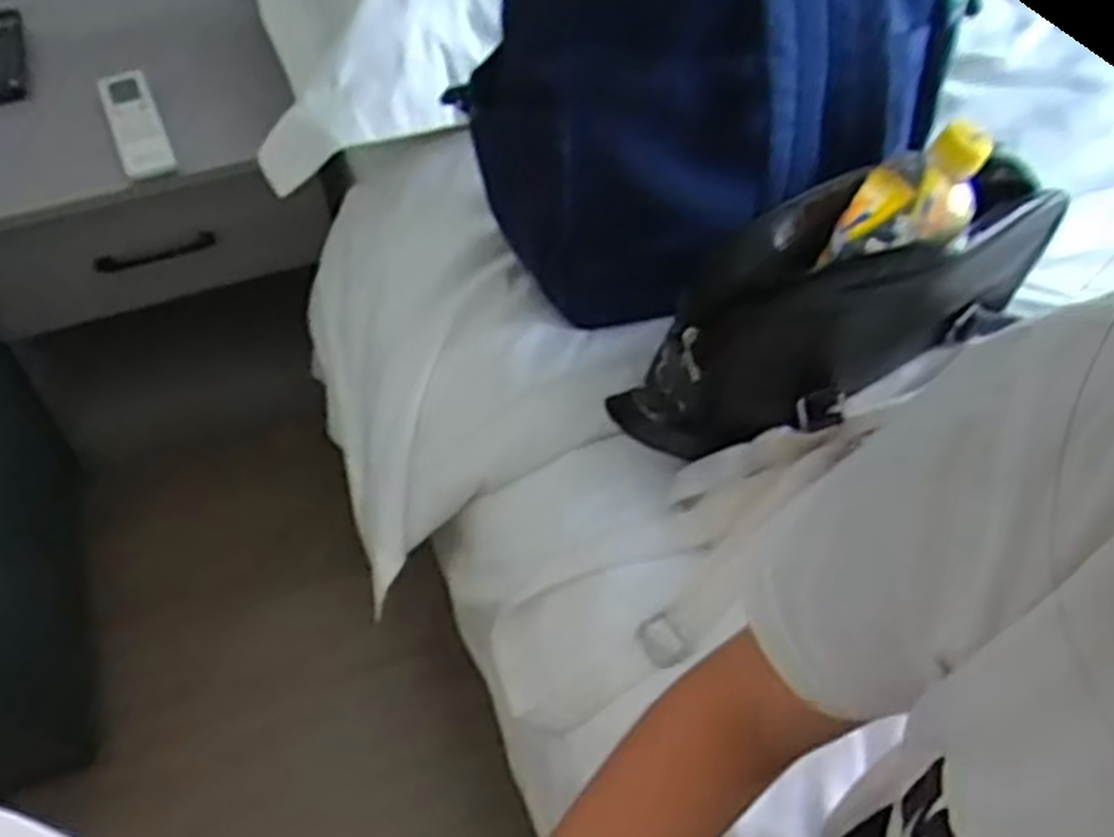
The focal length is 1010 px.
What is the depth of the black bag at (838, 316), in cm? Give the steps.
Edges: (625, 432), (1059, 190)
Real size: about 31.6 cm
Size in the image = sqrt((1059 - 625)^2 + (432 - 190)^2) = 497 px
Depth = focal length * real size / size in the image = 1010 * 31.6 / 497 = 64.2 cm
